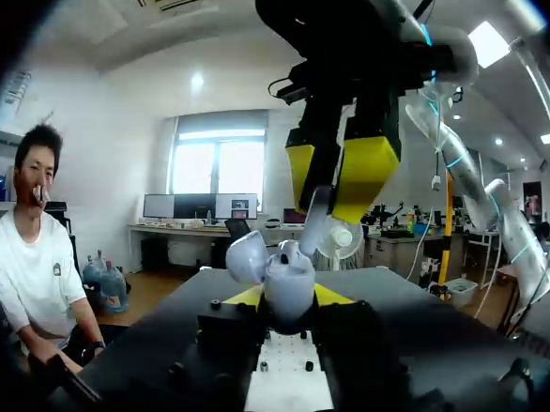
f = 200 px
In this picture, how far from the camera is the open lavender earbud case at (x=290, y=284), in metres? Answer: 0.082 metres.
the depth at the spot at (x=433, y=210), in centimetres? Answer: 242.2 centimetres.
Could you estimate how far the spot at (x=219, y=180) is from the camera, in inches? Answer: 114.7 inches.
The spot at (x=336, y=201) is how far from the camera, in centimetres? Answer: 8.2 centimetres.
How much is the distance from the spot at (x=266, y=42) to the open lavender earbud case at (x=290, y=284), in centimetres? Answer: 210.6 centimetres.
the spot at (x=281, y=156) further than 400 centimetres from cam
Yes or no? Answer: No.
